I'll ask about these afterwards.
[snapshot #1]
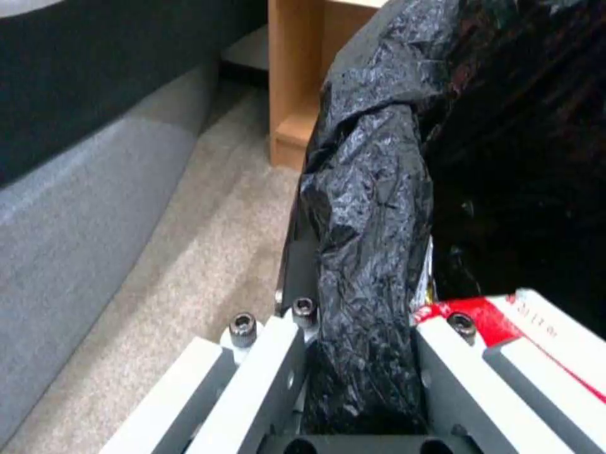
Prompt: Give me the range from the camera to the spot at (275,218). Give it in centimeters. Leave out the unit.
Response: 59.6

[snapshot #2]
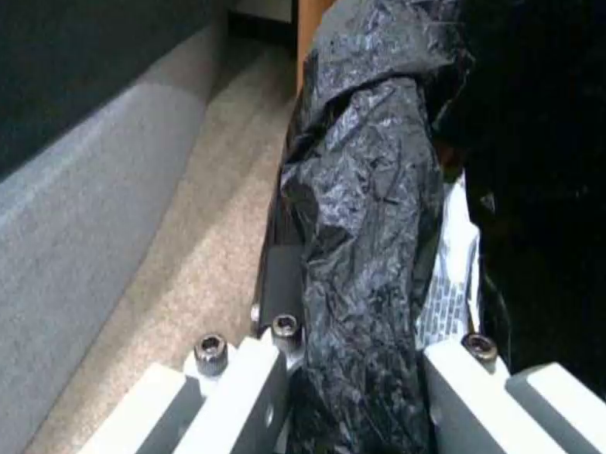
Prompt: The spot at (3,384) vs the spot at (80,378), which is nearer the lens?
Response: spot at (3,384)

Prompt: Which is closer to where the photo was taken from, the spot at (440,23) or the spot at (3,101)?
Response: spot at (440,23)

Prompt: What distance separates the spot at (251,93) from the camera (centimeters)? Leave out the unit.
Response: 82.3

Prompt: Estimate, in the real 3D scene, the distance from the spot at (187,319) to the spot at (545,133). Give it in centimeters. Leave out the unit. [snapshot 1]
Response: 43.3

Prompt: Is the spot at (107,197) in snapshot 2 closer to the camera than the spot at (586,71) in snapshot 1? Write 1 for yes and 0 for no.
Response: 0

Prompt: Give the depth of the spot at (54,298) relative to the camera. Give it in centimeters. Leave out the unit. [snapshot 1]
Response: 36.1

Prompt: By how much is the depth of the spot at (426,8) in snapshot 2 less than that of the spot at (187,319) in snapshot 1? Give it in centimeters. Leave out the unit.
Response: 31.5

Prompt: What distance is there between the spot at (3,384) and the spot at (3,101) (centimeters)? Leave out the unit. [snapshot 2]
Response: 18.3

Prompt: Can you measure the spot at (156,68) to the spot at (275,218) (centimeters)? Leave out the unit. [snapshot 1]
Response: 27.2

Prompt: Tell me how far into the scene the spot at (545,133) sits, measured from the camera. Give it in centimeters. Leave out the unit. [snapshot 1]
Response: 17.2

